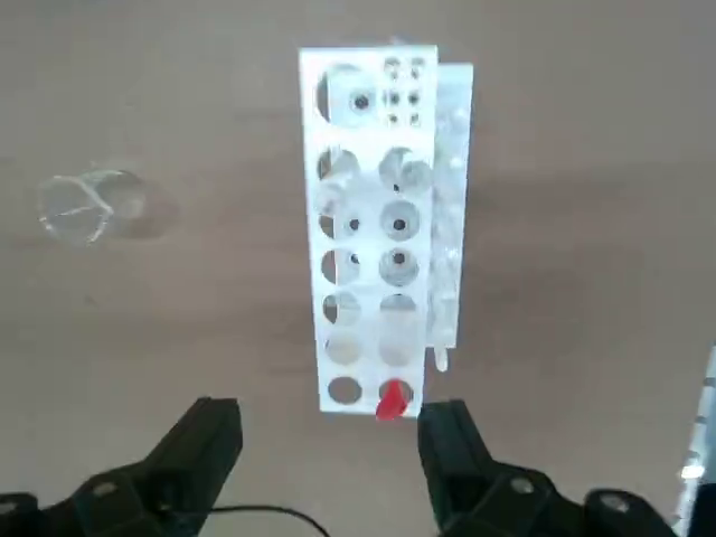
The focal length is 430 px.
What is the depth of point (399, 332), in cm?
26.6
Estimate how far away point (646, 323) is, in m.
0.352
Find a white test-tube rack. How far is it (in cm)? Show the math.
Pixel: (374, 223)
Edges: (385, 46), (385, 388)
Size in pixels = 388 - 46 = 342 px
Real size: about 19.9 cm
Depth = focal length * real size / size in pixels = 430 * 19.9 / 342 = 25.0 cm
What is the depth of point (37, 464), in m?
0.480
